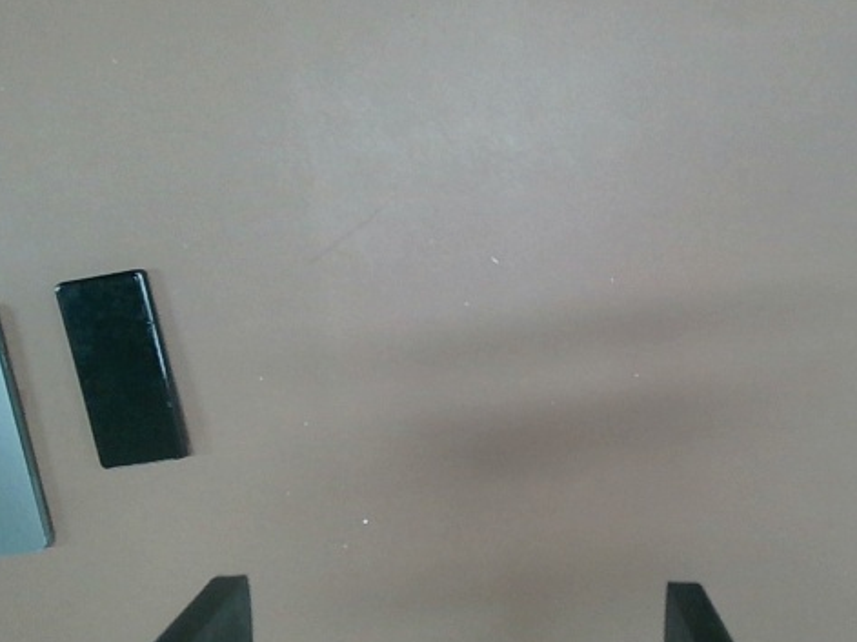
- width across the phone seen at 110,310: 3.1 in.
- length of the phone seen at 110,310: 6.1 in.
